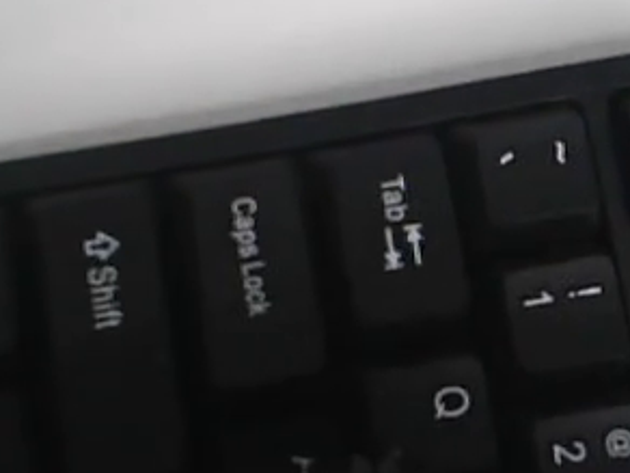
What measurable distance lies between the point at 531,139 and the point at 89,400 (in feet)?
0.219

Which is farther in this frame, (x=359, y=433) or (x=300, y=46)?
(x=300, y=46)

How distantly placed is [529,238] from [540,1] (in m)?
0.050

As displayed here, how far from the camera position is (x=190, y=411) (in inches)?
5.31

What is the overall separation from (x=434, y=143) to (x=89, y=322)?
0.051 metres

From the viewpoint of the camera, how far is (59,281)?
0.139 metres

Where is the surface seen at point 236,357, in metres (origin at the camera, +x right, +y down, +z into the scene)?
(-0.010, 0.015, 0.136)

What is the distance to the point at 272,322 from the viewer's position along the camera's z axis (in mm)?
136

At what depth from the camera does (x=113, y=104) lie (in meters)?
0.166

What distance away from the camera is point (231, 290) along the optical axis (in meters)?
0.138

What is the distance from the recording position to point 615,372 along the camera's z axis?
5.26 inches

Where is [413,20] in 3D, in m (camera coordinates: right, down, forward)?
(0.016, -0.034, 0.170)

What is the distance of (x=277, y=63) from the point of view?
0.551 ft

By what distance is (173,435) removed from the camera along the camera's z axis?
0.439 feet

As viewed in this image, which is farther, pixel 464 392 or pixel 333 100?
pixel 333 100

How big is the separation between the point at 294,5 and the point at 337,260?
5.1 centimetres

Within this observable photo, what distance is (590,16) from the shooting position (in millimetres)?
170

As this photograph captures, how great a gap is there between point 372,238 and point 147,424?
3.7 cm

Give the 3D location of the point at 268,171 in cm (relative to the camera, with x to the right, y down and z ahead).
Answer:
(-0.6, -0.9, 14.2)

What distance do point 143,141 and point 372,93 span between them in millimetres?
39
